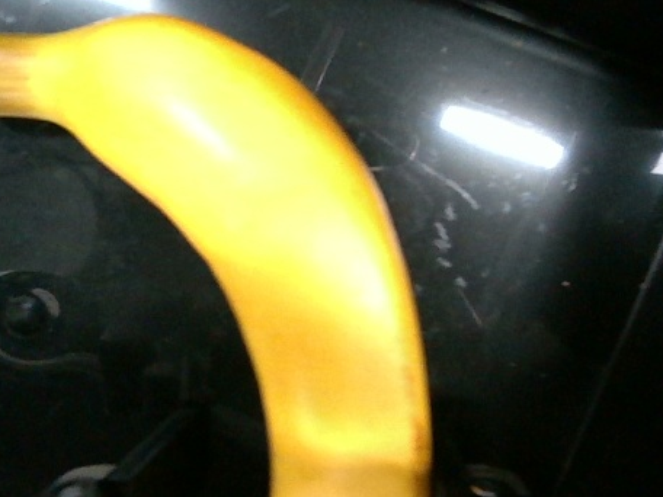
How far does the camera sit from the banana @ 292,291 (m)? Digits only.
Answer: 0.098
Could you check if the spot at 34,345 is closer to the camera than 0.2 meters? (Y/N)
Answer: Y.
Give me the range from the camera to the spot at 285,132. Report lengths in m. Digits only.
Answer: 0.097
